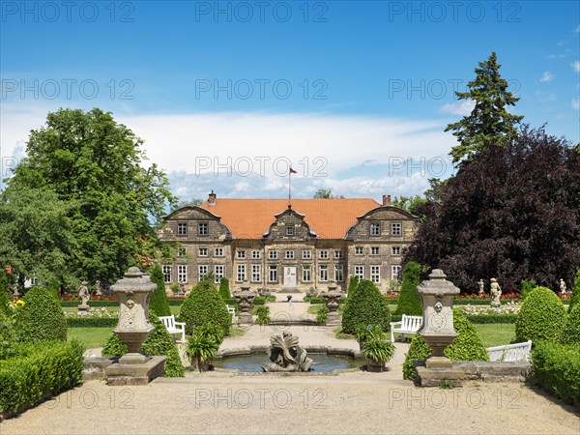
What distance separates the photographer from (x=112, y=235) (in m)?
30.8

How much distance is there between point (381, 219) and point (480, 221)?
17.2 m

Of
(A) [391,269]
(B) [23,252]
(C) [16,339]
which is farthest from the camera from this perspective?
(A) [391,269]

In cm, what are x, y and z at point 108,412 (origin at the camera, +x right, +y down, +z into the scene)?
(-225, 242, 796)

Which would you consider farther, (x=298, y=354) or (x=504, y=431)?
(x=298, y=354)

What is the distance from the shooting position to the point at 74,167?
103 ft

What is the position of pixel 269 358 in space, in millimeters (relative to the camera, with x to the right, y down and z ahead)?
(-506, 3424, 15594)

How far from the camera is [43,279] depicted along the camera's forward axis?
2864cm

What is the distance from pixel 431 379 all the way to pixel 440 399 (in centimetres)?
67

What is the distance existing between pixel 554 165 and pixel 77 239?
23380 millimetres

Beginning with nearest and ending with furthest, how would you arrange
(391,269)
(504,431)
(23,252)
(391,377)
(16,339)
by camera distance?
1. (504,431)
2. (16,339)
3. (391,377)
4. (23,252)
5. (391,269)

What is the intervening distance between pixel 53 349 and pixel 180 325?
461 inches

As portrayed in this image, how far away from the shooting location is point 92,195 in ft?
102

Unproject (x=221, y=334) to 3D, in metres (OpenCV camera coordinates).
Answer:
(-1.54, 2.65, 14.45)

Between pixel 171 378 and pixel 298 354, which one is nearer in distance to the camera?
pixel 171 378

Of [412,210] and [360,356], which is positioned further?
[412,210]

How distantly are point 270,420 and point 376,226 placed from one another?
40.9 metres

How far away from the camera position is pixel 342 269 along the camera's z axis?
48875mm

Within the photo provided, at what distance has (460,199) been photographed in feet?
103

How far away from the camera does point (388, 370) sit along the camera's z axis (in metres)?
13.7

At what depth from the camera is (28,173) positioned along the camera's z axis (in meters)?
30.8

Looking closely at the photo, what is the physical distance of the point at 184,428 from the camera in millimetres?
7215

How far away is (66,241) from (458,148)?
22.2m
